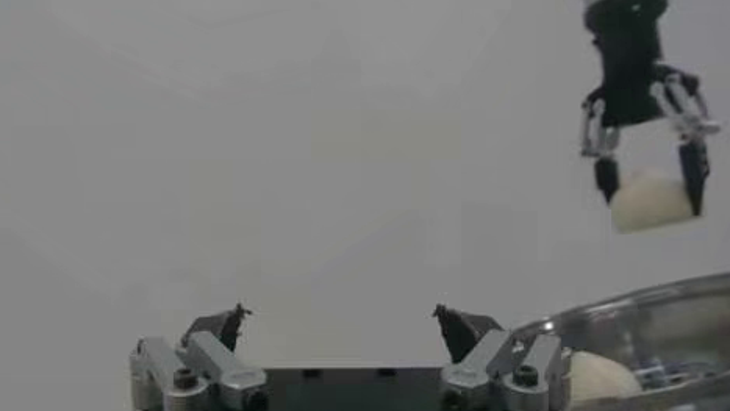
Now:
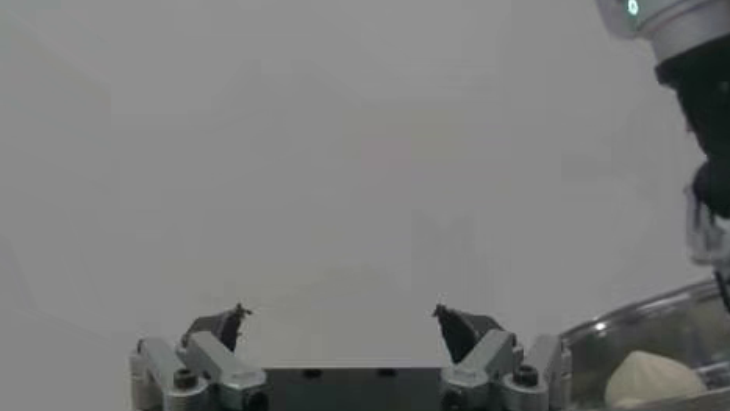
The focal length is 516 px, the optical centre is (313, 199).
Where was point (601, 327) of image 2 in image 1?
[549, 327]
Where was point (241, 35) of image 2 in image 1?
[216, 16]
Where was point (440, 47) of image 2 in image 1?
[414, 44]
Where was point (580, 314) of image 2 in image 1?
[528, 313]
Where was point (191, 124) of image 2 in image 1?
[159, 103]
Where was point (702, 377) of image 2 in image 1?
[639, 379]
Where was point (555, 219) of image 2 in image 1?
[514, 221]
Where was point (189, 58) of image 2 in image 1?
[161, 36]
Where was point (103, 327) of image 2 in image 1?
[57, 305]
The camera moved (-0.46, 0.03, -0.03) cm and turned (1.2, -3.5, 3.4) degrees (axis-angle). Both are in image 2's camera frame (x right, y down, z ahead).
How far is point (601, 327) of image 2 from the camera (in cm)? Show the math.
In image 1: (549, 327)
Lens distortion: small
Without the rotation = (549, 327) rotated by (-1.2, 3.5, -3.4) degrees = (598, 327)
Disparity in x = 598 - 601 = -3 px, too small to triangulate
Depth ~ 50.3 cm
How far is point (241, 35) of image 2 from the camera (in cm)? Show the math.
In image 1: (216, 16)
Lens distortion: small
Without the rotation = (216, 16) rotated by (-1.2, 3.5, -3.4) degrees = (239, 35)
Disparity in x = 239 - 241 = -2 px, too small to triangulate
Depth ~ 69.3 cm
